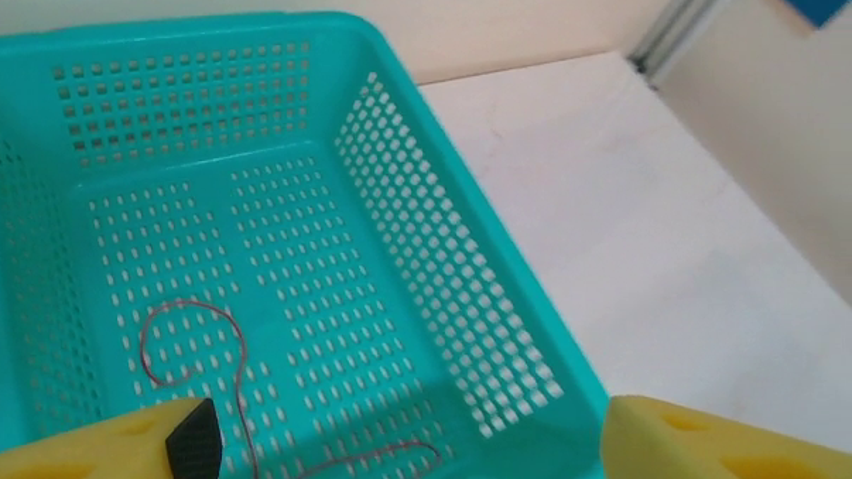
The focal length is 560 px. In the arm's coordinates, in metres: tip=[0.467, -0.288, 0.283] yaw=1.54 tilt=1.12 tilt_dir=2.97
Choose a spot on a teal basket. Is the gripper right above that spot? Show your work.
Teal basket: at (442, 247)
Going straight down, the gripper lands: below the picture
Gap right in the picture: about 0.077 m
Gap up in the picture: about 0.174 m
Picture right, in the arm's axes = (cos(yaw), sin(yaw)) = (cos(1.54), sin(1.54)) = (0.031, 1.000)
Picture up, in the arm's axes = (-sin(yaw), cos(yaw)) = (-1.000, 0.031)
Move = gap right * picture right + gap up * picture up = 0.077 * (0.031, 1.000) + 0.174 * (-1.000, 0.031) = (-0.172, 0.082) m
Target = tip + move = (0.467, -0.288) + (-0.172, 0.082) = (0.295, -0.206) m
Length of the move = sqrt((-0.172)^2 + 0.082^2) = 0.191 m
Lined up (within 0.02 m)? 0.191 >= 0.02, so no
